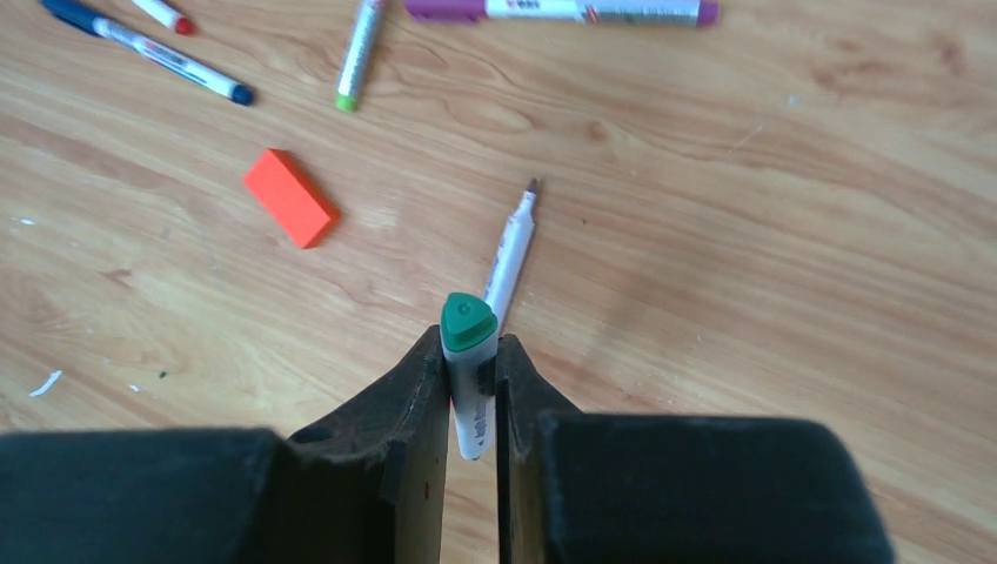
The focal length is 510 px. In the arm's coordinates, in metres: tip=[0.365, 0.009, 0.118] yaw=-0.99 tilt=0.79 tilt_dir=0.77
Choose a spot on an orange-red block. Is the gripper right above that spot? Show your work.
Orange-red block: pixel (281, 187)
Going straight down, the gripper lands at: (523, 293)
Gap right in the image ~ -0.124 m
Gap up in the image ~ 0.055 m
Image right, in the arm's axes = (cos(yaw), sin(yaw)) = (cos(-0.99), sin(-0.99)) = (0.549, -0.836)
Image up, in the arm's axes = (-sin(yaw), cos(yaw)) = (0.836, 0.549)
Move = gap right * image right + gap up * image up = -0.124 * (0.549, -0.836) + 0.055 * (0.836, 0.549) = (-0.022, 0.134) m
Target = tip + move = (0.365, 0.009) + (-0.022, 0.134) = (0.343, 0.143) m
Distance to move = sqrt((-0.022)**2 + 0.134**2) = 0.136 m
Lined up (within 0.02 m)? 0.136 >= 0.02, so no
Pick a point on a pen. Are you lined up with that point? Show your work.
Pen: pixel (178, 64)
Going straight down, the gripper lands at: (523, 293)
Gap right in the image ~ -0.185 m
Gap up in the image ~ 0.121 m
Image right, in the arm's axes = (cos(yaw), sin(yaw)) = (cos(-0.99), sin(-0.99)) = (0.549, -0.836)
Image up, in the arm's axes = (-sin(yaw), cos(yaw)) = (0.836, 0.549)
Move = gap right * image right + gap up * image up = -0.185 * (0.549, -0.836) + 0.121 * (0.836, 0.549) = (0.000, 0.221) m
Target = tip + move = (0.365, 0.009) + (0.000, 0.221) = (0.365, 0.230) m
Distance to move = sqrt(0.000**2 + 0.221**2) = 0.221 m
Lined up (within 0.02 m)? 0.221 >= 0.02, so no
